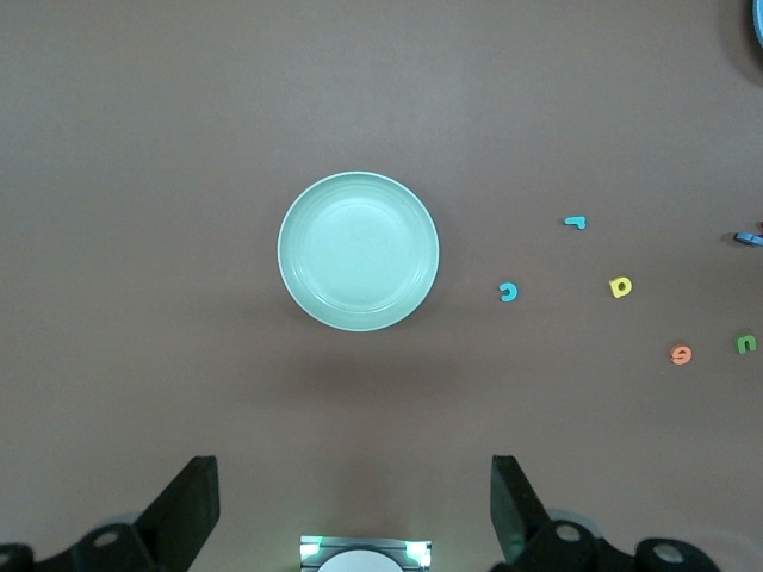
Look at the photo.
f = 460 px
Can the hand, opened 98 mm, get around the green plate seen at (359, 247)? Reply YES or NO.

NO.

